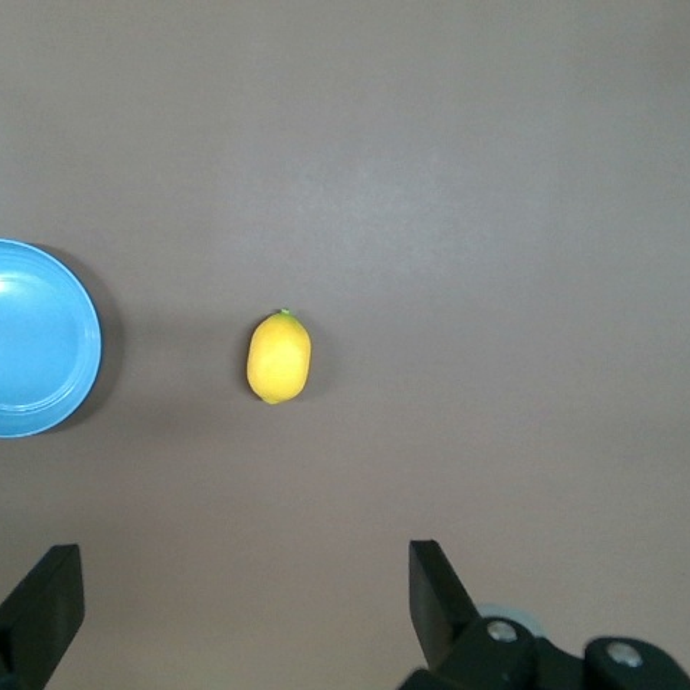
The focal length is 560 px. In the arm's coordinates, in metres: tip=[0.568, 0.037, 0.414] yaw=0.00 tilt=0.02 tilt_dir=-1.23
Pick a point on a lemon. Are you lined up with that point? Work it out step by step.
Lemon: at (282, 345)
Going straight down, the gripper lands at: (265, 359)
Error right in the picture ≈ 0.016 m
Error up in the picture ≈ 0.012 m
Picture right, in the arm's axes = (cos(yaw), sin(yaw)) = (cos(0.00), sin(0.00)) = (1.000, 0.000)
Picture up, in the arm's axes = (-sin(yaw), cos(yaw)) = (0.000, 1.000)
Move = error right × picture right + error up × picture up = 0.016 × (1.000, 0.000) + 0.012 × (0.000, 1.000) = (0.016, 0.012) m
New position = tip + move = (0.568, 0.037) + (0.016, 0.012) = (0.584, 0.049) m
Distance to move = √(0.016² + 0.012²) = 0.02000 m
Lined up (within 0.02 m)? 0.02000 ≥ 0.02, so no
